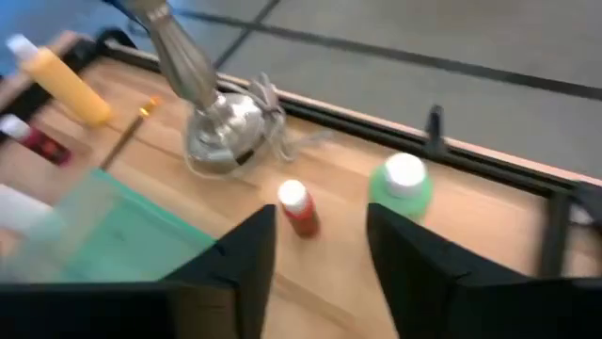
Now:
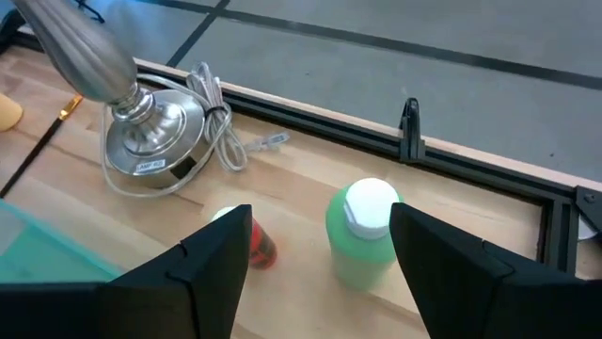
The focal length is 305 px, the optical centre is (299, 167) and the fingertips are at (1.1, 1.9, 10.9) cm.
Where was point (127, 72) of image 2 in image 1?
[211, 79]
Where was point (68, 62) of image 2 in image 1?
[173, 70]
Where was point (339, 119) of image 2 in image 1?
[374, 122]
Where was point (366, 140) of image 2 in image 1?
[397, 140]
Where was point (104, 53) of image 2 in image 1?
[198, 63]
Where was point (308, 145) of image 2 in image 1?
[348, 142]
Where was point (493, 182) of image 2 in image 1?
[506, 176]
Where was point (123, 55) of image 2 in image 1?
[209, 65]
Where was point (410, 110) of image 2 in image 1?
[435, 116]
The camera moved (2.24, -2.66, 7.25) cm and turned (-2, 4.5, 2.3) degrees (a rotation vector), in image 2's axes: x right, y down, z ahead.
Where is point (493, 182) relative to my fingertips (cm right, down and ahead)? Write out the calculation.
Same point in image 1: (506, 176)
Lens distortion: small
Without the rotation = (506, 176) rotated by (2, -4.5, -2.3) degrees = (473, 158)
Disparity in y = 158 - 182 = -24 px
Pixels from centre = 158 - 167 = -9 px
Depth = (focal length * move down - pixels from centre * move ahead) / disparity = (305 * (-2.66) - (-9) * 7.25) / (-24) = (-811.3 - (-65.25)) / (-24) = -746.05 / (-24) = 31.1 cm
Right of the camera ~ 20.1 cm
Down from the camera ~ 1.5 cm
Offset = (right, down, depth) - fingertips = (20.1, 1.5, 31.1) - (1.1, 1.9, 10.9) = (19.0, -0.4, 20.2) cm
Would the fingertips close on that exact spot? no
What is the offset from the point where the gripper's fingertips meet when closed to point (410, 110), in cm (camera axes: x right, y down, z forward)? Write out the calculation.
Same point in image 1: (435, 116)
Lens distortion: small
Without the rotation = (435, 116) rotated by (2, -4.5, -2.3) degrees = (406, 102)
Disparity in y = 102 - 110 = -8 px, too small to triangulate
Estimated depth ~ 32.5 cm
Right of the camera ~ 12.0 cm
Down from the camera ~ -6.1 cm
Offset = (right, down, depth) - fingertips = (12.0, -6.1, 32.5) - (1.1, 1.9, 10.9) = (10.9, -8.0, 21.6) cm
Would the fingertips close on that exact spot? no
